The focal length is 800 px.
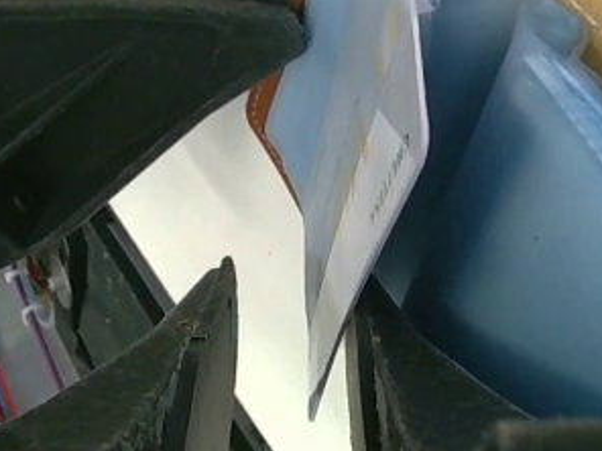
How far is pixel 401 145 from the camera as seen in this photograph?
0.114 metres

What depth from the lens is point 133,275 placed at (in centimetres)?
36.2

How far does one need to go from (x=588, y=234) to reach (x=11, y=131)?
11.7 cm

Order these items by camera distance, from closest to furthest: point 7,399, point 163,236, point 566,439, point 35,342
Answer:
point 566,439
point 163,236
point 35,342
point 7,399

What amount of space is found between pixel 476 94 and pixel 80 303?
1.095 ft

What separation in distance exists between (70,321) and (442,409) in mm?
382

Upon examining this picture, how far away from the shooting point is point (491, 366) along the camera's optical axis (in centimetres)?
12.8

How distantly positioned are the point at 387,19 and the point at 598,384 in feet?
0.209

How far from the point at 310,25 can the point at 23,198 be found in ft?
0.241

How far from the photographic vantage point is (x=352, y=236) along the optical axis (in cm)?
13.4

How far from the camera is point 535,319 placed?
0.118 metres

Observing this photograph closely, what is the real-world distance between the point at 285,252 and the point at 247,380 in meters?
0.065

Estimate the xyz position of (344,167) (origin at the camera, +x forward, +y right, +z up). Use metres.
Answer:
(0.144, 0.008, 0.011)

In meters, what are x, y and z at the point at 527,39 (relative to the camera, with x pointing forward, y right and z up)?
(0.107, 0.031, 0.026)

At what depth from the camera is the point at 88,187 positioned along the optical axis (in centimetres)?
17.9

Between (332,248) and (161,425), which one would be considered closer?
(161,425)

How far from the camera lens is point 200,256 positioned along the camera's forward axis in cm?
27.4

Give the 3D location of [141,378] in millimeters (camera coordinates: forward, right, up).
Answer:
(94, -18, -18)

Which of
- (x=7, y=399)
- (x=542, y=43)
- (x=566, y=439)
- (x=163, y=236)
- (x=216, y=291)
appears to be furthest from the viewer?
(x=7, y=399)

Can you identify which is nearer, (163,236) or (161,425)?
(161,425)

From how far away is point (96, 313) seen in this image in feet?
1.333

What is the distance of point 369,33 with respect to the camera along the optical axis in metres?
0.136

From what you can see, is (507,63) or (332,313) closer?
(507,63)
